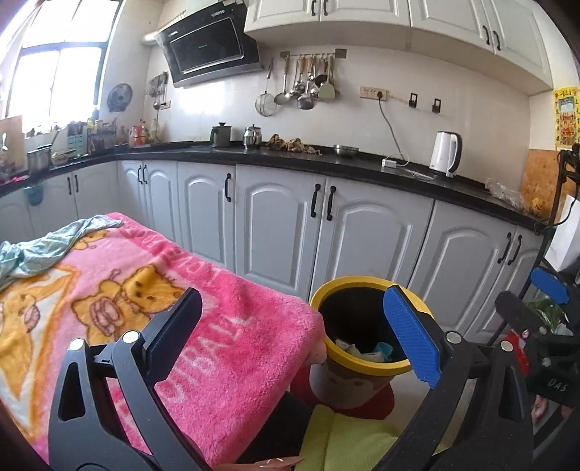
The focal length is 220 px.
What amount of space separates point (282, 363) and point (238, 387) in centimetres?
6.3

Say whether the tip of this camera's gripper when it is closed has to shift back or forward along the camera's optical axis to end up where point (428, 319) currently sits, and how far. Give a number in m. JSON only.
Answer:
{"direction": "back", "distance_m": 0.053}

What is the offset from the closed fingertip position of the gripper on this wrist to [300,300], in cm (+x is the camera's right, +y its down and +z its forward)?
(1.7, 8.2, 23.0)

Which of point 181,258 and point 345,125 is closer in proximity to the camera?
point 181,258

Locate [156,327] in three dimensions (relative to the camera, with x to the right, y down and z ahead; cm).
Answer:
(-5.3, 3.9, 7.2)

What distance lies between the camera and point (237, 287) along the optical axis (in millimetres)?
361

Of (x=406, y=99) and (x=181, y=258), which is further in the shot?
(x=406, y=99)

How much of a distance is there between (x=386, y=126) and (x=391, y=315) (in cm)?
127.2

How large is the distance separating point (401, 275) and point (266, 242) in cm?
58.4

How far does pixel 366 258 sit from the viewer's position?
815 mm

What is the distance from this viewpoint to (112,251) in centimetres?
41.1

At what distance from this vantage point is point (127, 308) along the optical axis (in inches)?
10.82

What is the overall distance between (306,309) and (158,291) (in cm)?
25.9

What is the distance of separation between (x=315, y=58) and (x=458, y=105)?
90.6 cm

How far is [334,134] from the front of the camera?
122.3cm

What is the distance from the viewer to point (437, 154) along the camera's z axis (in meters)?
0.892

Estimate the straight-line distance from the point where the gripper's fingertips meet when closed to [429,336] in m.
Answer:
0.084

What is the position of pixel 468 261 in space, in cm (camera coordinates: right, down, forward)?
(67.4, 11.8, 64.0)

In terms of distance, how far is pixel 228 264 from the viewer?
1.129 meters

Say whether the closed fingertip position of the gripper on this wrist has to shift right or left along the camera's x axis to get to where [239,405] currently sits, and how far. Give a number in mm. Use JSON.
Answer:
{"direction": "left", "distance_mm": 53}

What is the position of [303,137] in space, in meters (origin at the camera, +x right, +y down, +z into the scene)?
(0.083, -0.578, 1.299)

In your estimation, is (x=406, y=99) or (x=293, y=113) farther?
(x=293, y=113)

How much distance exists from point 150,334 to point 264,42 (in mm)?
1593

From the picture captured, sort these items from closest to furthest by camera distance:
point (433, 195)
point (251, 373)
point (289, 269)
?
point (251, 373) < point (433, 195) < point (289, 269)

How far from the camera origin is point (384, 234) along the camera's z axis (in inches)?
29.72

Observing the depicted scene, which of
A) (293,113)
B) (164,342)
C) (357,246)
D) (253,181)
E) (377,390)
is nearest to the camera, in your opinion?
(164,342)

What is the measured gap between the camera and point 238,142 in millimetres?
1482
